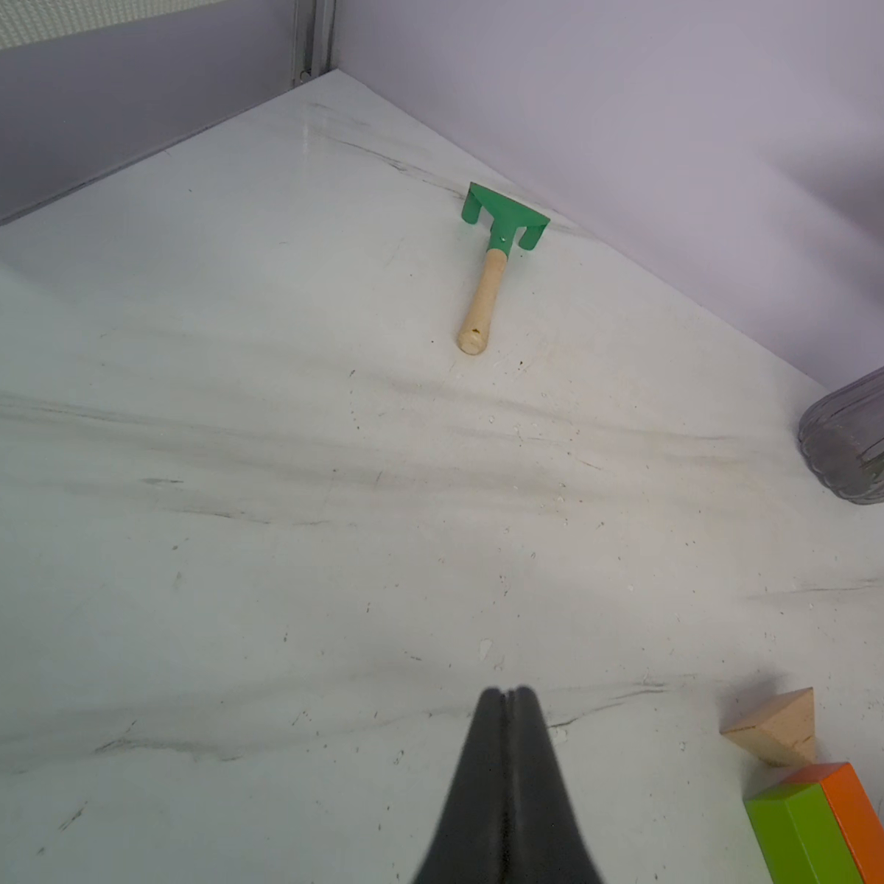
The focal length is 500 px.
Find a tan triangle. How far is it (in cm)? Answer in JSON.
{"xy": [776, 723], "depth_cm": 27.3}
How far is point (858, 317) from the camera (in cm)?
51.8
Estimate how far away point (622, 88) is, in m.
0.463
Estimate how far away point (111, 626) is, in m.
0.209
